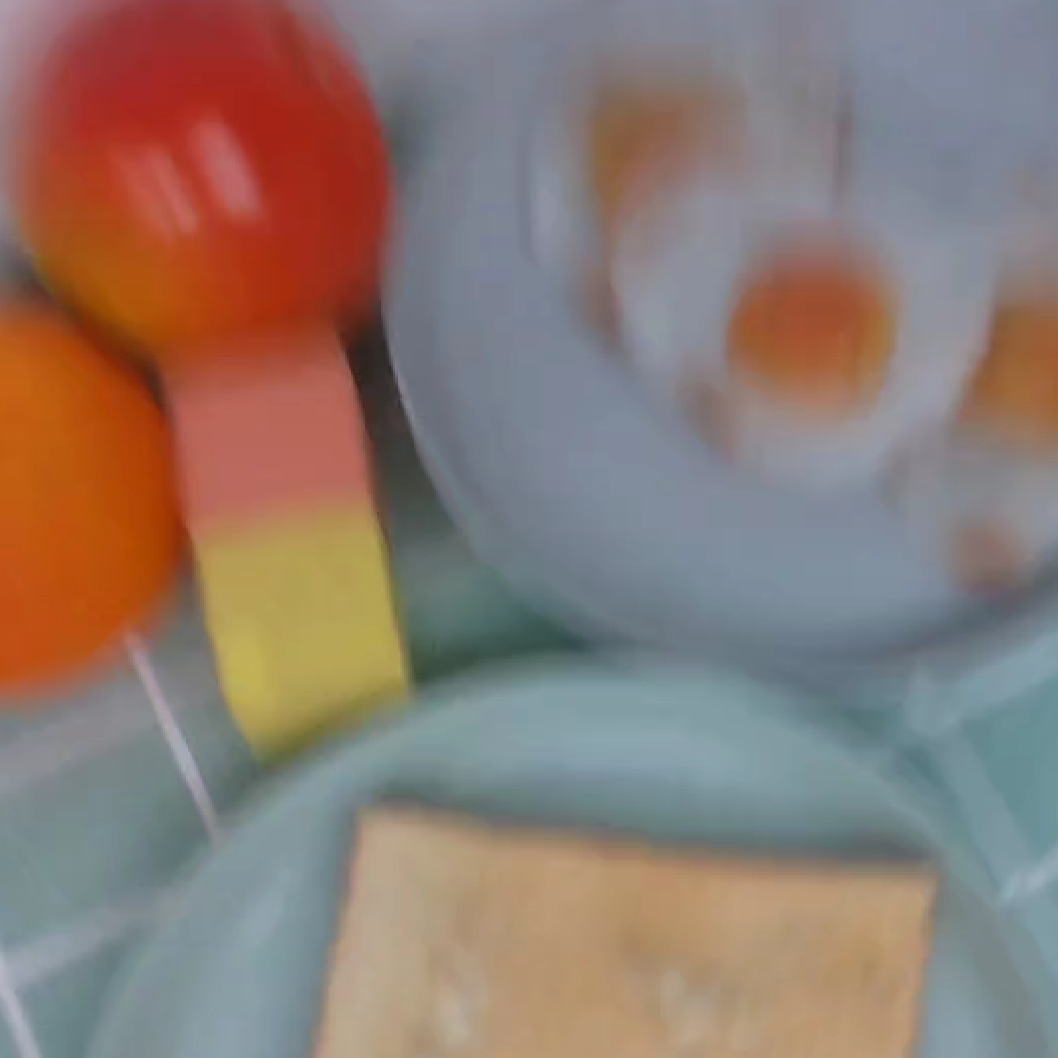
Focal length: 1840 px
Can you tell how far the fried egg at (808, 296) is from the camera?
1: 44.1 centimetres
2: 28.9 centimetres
1: 44.1 centimetres
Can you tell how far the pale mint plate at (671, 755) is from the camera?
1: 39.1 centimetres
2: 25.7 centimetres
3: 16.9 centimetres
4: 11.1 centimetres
1: 39.1 centimetres
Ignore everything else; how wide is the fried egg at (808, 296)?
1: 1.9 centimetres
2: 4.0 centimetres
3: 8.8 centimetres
3: 8.8 centimetres
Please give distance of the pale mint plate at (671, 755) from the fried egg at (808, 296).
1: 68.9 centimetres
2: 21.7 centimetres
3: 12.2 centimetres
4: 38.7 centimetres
3: 12.2 centimetres
